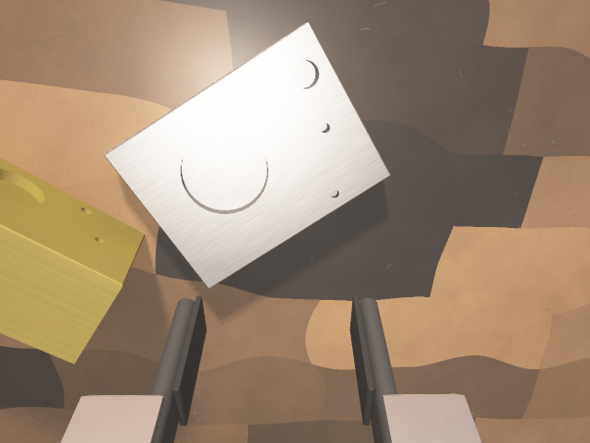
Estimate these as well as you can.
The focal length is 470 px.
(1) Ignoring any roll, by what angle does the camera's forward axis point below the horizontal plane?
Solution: Approximately 69 deg.
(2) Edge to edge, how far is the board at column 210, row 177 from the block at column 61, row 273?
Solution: Approximately 1.2 centimeters.
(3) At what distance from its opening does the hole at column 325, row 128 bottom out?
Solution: Approximately 0.7 centimeters.
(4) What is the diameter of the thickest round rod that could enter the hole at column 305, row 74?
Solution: Approximately 1.2 centimeters.
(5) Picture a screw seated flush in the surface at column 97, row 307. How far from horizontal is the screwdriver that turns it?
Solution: Approximately 90 deg.
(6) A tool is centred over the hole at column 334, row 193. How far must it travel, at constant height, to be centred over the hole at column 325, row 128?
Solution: Approximately 3.2 centimeters.
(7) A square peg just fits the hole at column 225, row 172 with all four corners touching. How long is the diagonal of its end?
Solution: Approximately 4.0 centimeters.
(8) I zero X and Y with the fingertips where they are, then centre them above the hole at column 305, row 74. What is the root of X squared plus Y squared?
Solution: Approximately 5.6 centimeters.
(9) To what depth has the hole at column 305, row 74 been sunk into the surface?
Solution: Approximately 0.9 centimeters.
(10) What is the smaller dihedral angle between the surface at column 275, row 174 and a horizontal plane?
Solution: Approximately 0 deg.
